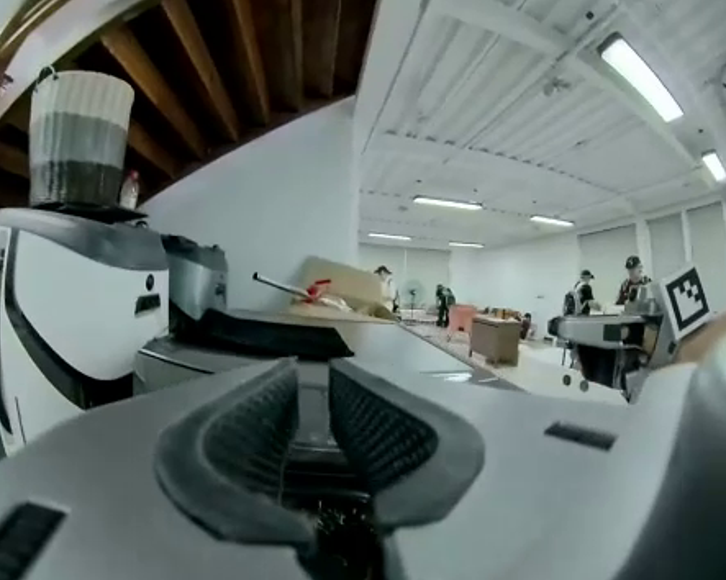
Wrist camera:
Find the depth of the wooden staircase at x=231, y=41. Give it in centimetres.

From where the picture was taken, the wooden staircase at x=231, y=41 is about 71.0 cm away.

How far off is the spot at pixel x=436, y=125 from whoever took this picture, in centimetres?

Relative to the camera, the spot at pixel x=436, y=125 sits at a depth of 229.5 cm.

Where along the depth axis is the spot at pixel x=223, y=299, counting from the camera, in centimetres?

The camera is separated from the spot at pixel x=223, y=299 by 137.2 cm.

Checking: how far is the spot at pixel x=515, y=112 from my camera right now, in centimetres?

The camera sees the spot at pixel x=515, y=112 at a depth of 194.7 cm.

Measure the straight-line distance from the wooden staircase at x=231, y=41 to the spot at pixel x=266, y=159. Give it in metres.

The actual distance between the wooden staircase at x=231, y=41 and the spot at pixel x=266, y=159 is close to 0.917 m.

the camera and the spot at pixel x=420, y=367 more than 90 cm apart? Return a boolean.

false

